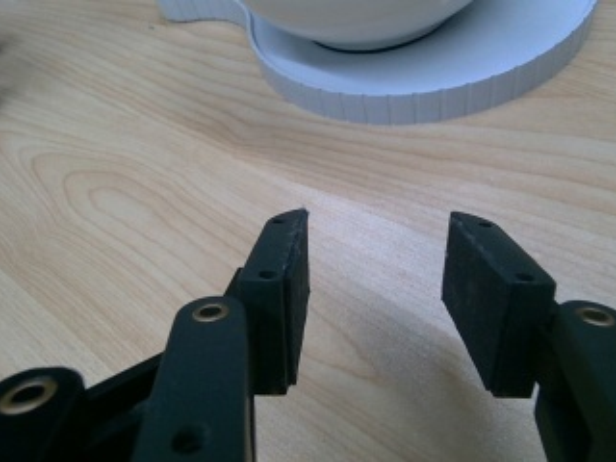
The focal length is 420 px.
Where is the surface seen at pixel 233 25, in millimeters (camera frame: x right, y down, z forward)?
(-43, -121, 249)

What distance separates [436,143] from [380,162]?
23 mm

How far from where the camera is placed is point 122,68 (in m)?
0.252

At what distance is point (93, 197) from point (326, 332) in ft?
0.416

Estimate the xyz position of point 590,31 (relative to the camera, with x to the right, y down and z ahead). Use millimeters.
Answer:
(125, -89, 174)

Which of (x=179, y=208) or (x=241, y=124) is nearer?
(x=179, y=208)

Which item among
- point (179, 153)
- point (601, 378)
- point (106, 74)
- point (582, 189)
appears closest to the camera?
point (601, 378)

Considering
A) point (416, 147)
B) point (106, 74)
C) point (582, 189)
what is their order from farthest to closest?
point (106, 74) → point (416, 147) → point (582, 189)

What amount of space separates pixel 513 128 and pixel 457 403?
10.6 centimetres

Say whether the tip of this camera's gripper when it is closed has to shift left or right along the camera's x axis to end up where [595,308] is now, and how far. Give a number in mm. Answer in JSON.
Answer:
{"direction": "right", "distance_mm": 30}

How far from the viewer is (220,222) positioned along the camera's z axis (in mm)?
166

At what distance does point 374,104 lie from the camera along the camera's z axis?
168 mm

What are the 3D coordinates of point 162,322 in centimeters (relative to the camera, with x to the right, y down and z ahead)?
(-4.9, 3.1, 14.7)

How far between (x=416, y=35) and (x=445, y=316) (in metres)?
0.118

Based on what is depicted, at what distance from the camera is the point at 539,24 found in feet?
0.540

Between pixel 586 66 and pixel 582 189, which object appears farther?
pixel 586 66

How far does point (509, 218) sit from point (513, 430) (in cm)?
6.6

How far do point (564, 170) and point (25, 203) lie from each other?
8.97 inches

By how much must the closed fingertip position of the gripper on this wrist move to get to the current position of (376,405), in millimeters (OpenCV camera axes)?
(0, 42, 3)

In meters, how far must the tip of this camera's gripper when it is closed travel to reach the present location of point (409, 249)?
0.031

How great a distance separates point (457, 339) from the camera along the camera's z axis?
118mm

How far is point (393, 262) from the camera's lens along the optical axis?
0.137m

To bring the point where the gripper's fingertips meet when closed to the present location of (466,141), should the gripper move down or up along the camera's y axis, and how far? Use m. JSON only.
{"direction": "up", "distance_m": 0.041}

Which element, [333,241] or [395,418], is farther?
[333,241]

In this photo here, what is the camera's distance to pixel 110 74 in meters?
0.251

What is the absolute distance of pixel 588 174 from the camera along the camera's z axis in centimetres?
13.6

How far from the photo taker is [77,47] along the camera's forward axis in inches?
11.03
